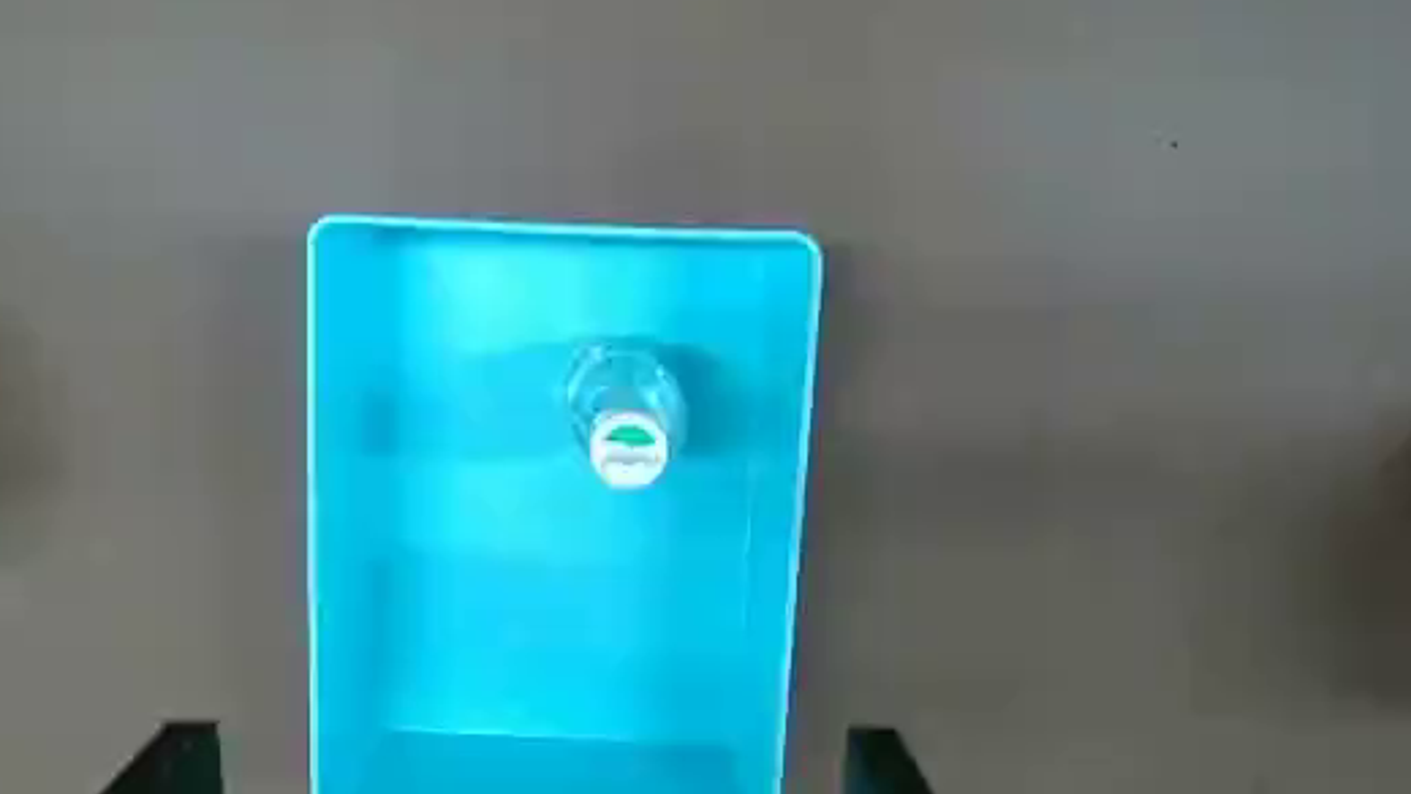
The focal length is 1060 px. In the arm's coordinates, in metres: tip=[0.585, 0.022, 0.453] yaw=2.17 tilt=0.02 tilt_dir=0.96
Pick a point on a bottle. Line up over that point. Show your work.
Bottle: pixel (623, 417)
Where the gripper would land: (584, 414)
Gap right in the image ≈ 0.016 m
Gap up in the image ≈ 0.005 m
Image right, in the arm's axes = (cos(yaw), sin(yaw)) = (cos(2.17), sin(2.17)) = (-0.564, 0.826)
Image up, in the arm's axes = (-sin(yaw), cos(yaw)) = (-0.826, -0.564)
Move = gap right × image right + gap up × image up = 0.016 × (-0.564, 0.826) + 0.005 × (-0.826, -0.564) = (-0.013, 0.010) m
New position = tip + move = (0.585, 0.022) + (-0.013, 0.010) = (0.572, 0.032) m
Length of the move = √((-0.013)² + 0.010²) = 0.016 m
Lined up before moving (within 0.02 m)? 0.016 < 0.02, so yes
